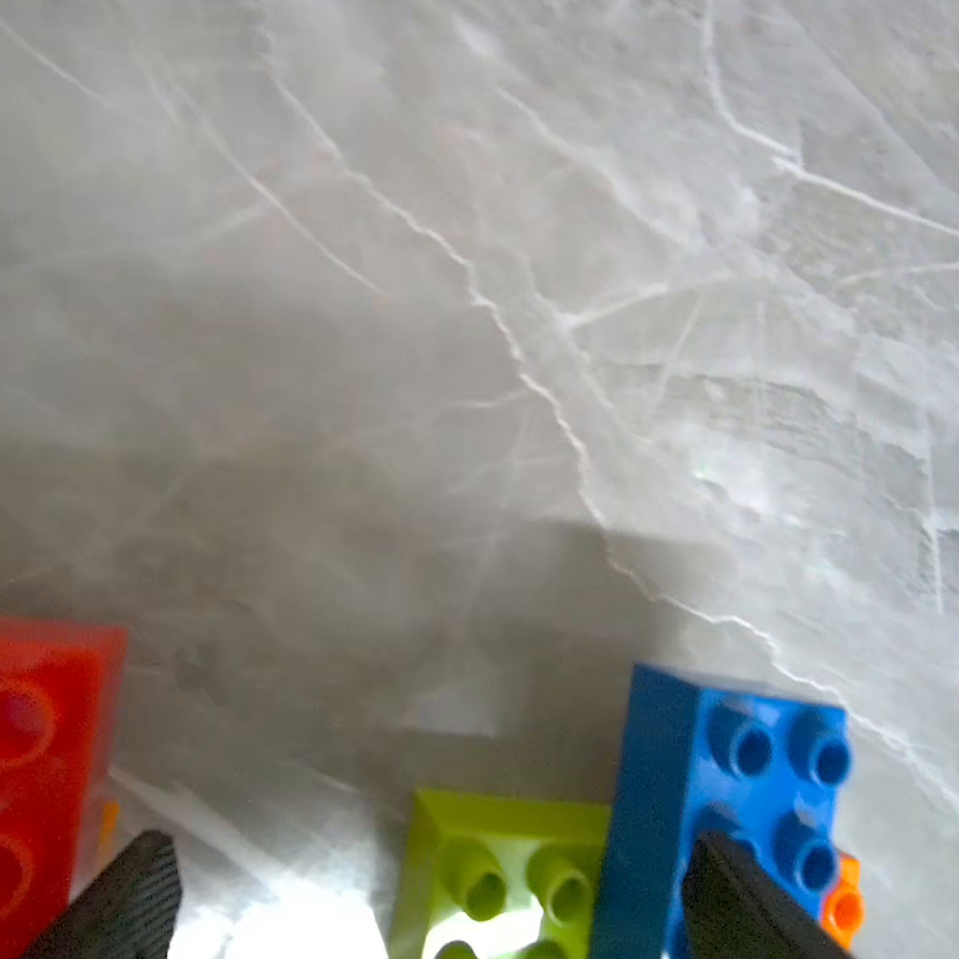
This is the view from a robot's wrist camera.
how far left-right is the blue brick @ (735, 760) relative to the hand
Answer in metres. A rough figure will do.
From here, 0.05 m right.
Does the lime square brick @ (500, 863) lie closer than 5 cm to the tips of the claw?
Yes.
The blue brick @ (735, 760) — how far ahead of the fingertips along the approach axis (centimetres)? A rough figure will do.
Roughly 1 cm ahead of the tips.
